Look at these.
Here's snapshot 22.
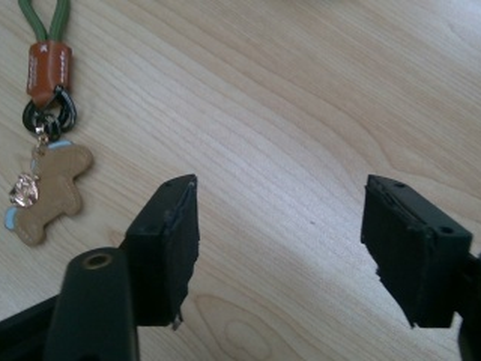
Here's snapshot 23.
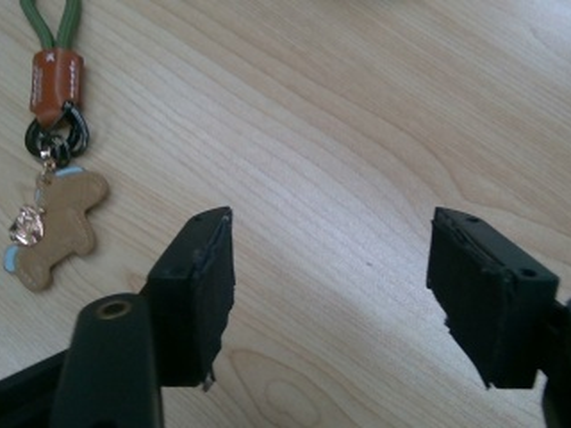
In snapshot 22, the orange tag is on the left.
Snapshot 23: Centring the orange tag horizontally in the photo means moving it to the right.
